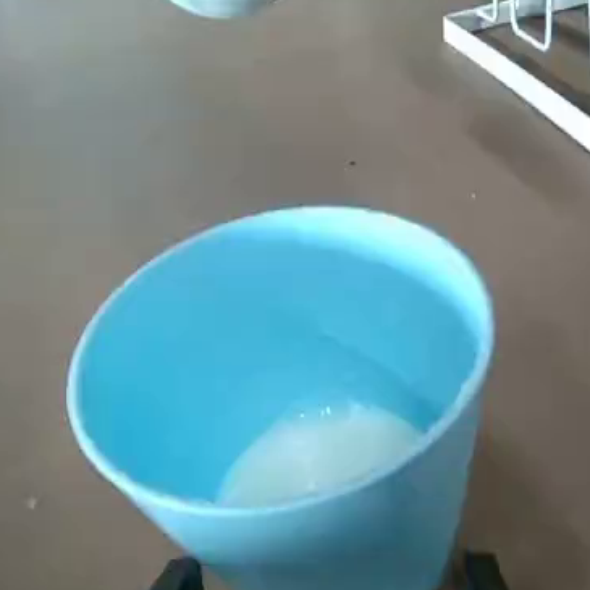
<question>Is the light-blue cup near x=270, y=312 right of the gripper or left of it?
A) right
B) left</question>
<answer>B)</answer>
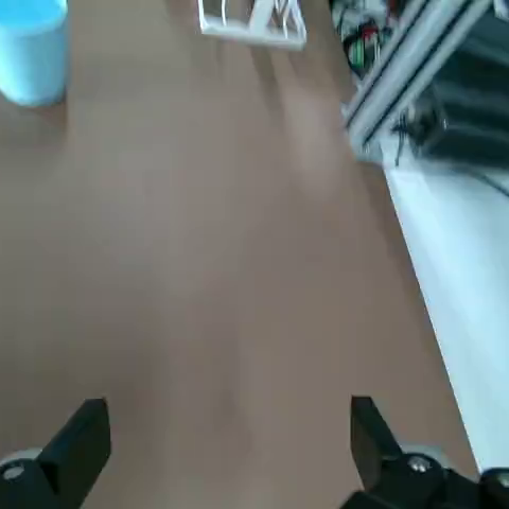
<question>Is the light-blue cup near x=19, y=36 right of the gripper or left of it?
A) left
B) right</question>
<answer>A)</answer>
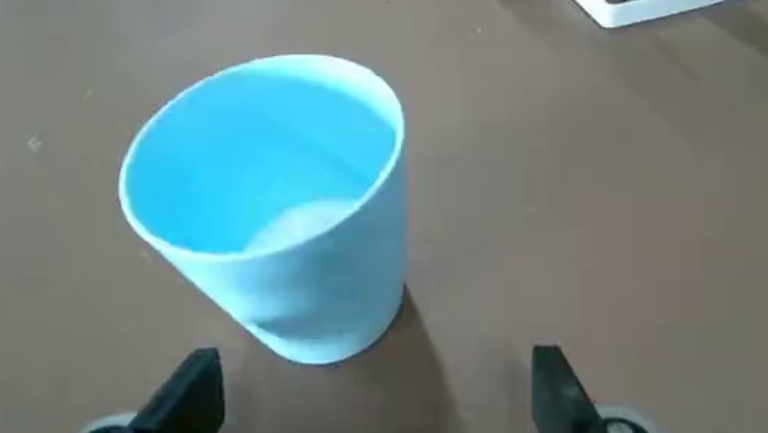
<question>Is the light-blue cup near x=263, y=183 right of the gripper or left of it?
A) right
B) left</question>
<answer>B)</answer>
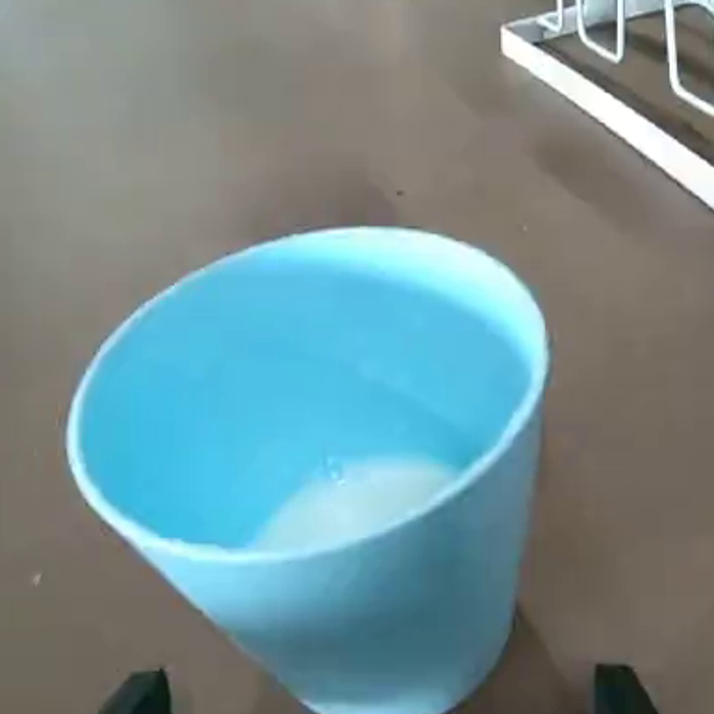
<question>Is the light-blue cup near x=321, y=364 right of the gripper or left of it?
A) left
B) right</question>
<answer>A)</answer>
